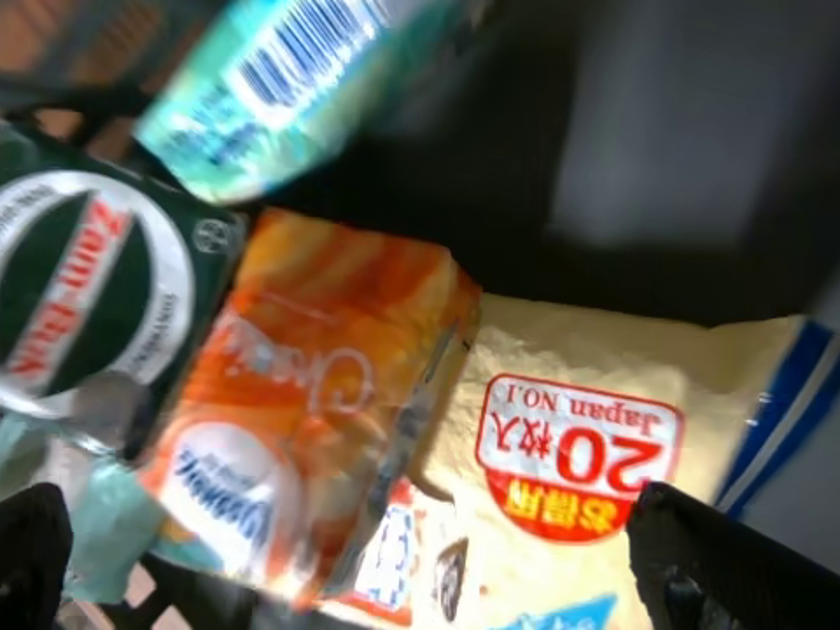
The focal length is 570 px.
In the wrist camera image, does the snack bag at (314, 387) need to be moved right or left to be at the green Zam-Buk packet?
Left.
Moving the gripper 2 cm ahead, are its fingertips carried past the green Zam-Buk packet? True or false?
False.
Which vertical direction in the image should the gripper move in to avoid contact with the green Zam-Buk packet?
Down.
